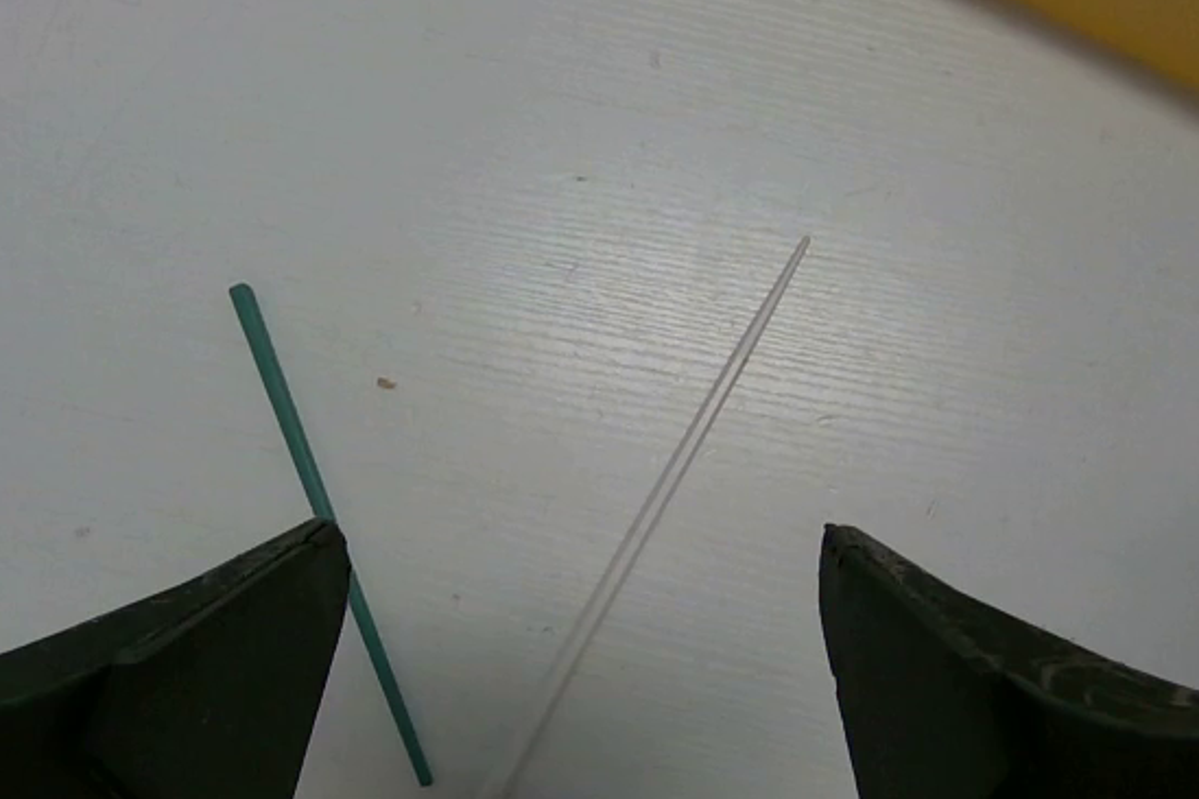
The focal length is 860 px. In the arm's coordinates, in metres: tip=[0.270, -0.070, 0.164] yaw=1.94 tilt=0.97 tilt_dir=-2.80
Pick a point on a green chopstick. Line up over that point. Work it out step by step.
Green chopstick: at (245, 304)
Going straight down, the gripper lands at: (579, 530)
Offset right in the picture ≈ -0.121 m
Offset up in the picture ≈ 0.081 m
Picture right, in the arm's axes = (cos(yaw), sin(yaw)) = (cos(1.94), sin(1.94)) = (-0.361, 0.933)
Picture up, in the arm's axes = (-sin(yaw), cos(yaw)) = (-0.933, -0.361)
Move = offset right · picture right + offset up · picture up = -0.121 · (-0.361, 0.933) + 0.081 · (-0.933, -0.361) = (-0.032, -0.142) m
New position = tip + move = (0.270, -0.070) + (-0.032, -0.142) = (0.238, -0.212) m
Distance to move = √((-0.032)² + (-0.142)²) = 0.146 m
Lined up already (within 0.02 m)? 0.146 ≥ 0.02, so no
